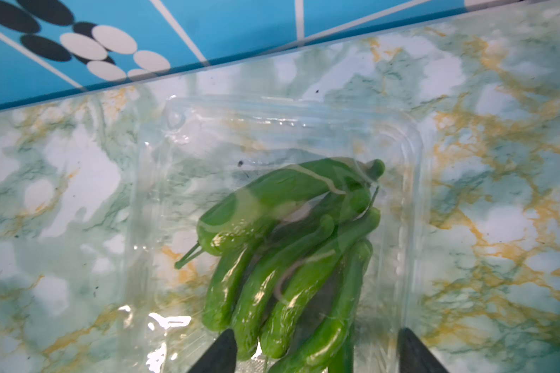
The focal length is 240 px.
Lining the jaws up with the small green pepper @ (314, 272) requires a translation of 0.2cm to the right and 0.9cm up.
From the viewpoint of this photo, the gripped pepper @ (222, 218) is 12.1cm away.
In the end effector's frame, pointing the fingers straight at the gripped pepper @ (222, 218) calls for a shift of 4.5cm to the left and 2.9cm up.
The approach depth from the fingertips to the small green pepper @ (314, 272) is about 2.9cm.
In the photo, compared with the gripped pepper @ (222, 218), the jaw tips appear lower.
